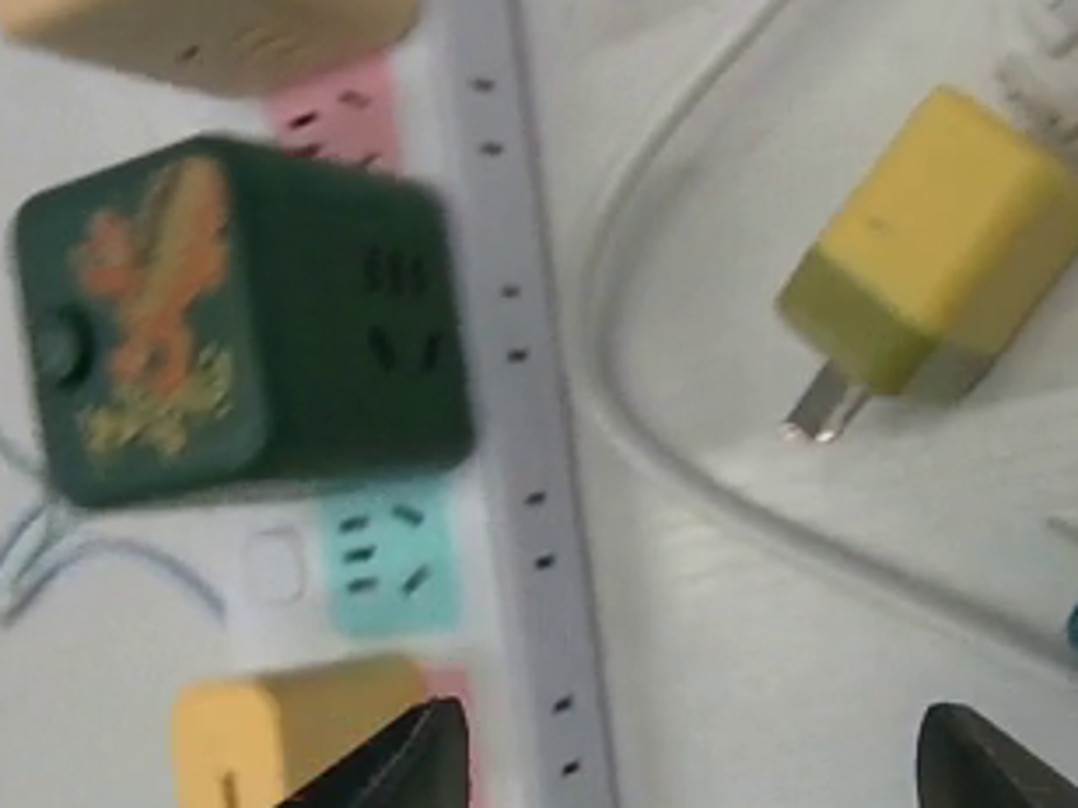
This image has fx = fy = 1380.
**Estimate the width of the dark green cube at 239,323: is it below 5.6 inches?**
yep

**For a robot that picked up the loose yellow plug, which way would it carry it to reach the small yellow adapter, left or right in the frame?**
left

**Locate the loose yellow plug first; is the white power strip on its left or right side in the image?**
left

**Suppose the fingers open to 0.9 inches. Is the loose yellow plug too wide to slip between them?**
yep

